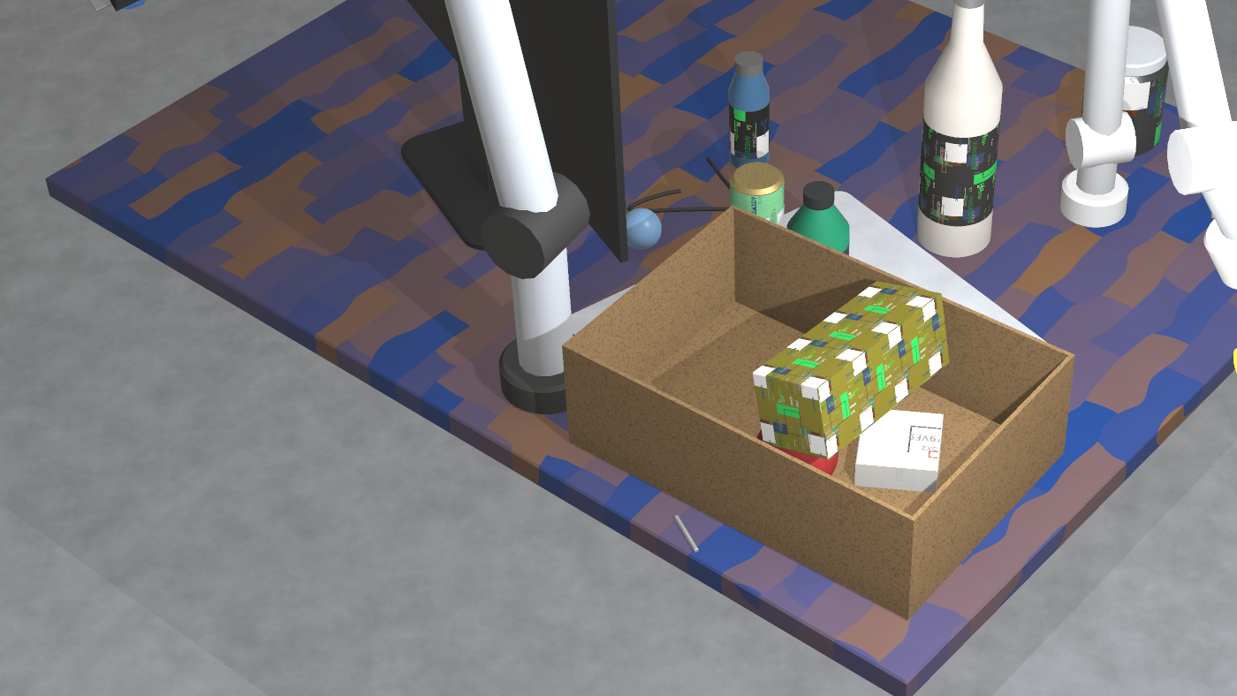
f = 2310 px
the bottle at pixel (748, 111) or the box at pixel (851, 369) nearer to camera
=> box
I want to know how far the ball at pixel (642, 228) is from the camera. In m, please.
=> 2.37
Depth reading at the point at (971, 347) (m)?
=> 2.14
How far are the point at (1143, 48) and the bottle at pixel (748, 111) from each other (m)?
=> 0.42
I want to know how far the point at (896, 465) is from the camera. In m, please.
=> 2.09
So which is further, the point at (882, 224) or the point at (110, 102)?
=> point at (110, 102)
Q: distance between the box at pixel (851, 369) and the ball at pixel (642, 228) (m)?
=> 0.43
